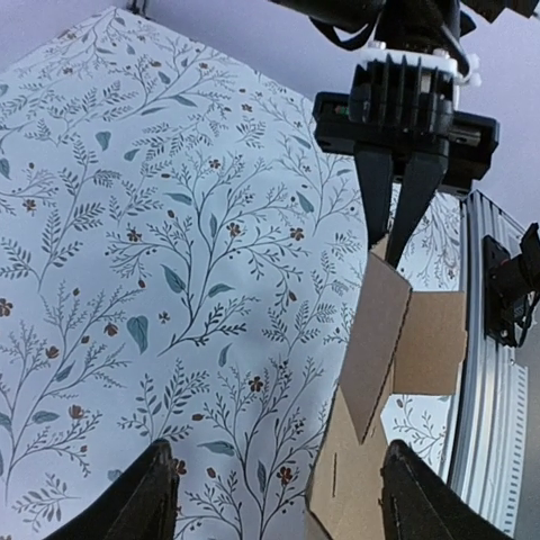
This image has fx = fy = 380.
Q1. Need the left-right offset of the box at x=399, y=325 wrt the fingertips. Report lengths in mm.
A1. 42 mm right.

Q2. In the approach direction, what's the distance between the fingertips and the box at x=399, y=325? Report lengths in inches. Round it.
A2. 2 in.

